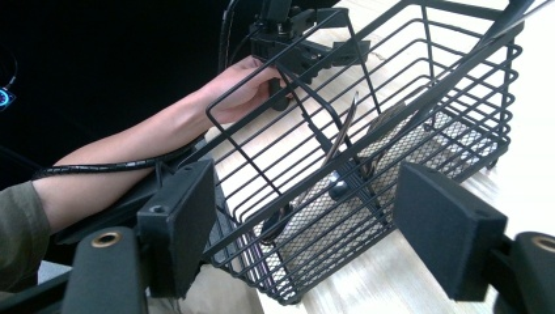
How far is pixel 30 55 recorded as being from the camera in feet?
2.889

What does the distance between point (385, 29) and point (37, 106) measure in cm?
114.3

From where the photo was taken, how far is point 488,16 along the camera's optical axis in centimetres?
14.9

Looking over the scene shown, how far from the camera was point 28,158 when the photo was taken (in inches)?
42.51

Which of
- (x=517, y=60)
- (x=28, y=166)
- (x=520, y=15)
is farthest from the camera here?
(x=28, y=166)

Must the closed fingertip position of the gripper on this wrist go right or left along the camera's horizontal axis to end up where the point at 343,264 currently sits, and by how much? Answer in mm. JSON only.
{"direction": "right", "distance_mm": 39}

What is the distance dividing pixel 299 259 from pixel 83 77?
1062 mm

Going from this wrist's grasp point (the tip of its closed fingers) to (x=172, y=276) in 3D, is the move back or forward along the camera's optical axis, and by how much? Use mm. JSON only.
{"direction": "back", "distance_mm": 44}

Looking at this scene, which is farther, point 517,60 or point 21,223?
point 21,223

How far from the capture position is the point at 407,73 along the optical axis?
0.326 meters

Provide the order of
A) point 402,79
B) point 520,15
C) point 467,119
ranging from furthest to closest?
point 402,79, point 467,119, point 520,15

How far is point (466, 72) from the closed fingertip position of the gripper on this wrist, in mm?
96

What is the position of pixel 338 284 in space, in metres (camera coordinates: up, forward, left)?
(-0.103, 0.229, -0.049)

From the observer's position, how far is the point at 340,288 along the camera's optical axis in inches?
8.90

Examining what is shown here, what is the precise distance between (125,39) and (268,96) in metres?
0.817

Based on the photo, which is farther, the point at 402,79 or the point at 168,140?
the point at 168,140

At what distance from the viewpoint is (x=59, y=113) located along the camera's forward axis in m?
1.016

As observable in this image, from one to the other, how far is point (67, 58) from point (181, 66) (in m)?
0.356

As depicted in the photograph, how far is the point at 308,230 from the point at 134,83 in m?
1.017

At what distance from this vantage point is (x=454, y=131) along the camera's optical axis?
23.7 centimetres

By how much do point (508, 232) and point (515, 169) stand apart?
2.07 inches

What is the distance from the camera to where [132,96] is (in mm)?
1072

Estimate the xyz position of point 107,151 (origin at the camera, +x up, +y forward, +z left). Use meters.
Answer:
(0.007, 0.349, 0.209)

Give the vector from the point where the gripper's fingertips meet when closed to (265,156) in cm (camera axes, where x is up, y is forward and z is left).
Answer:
(0.7, 24.4, 2.4)

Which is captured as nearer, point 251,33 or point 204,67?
point 251,33

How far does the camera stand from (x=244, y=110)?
0.367 metres

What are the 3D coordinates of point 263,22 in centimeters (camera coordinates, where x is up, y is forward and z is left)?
(14.3, 30.3, 1.4)
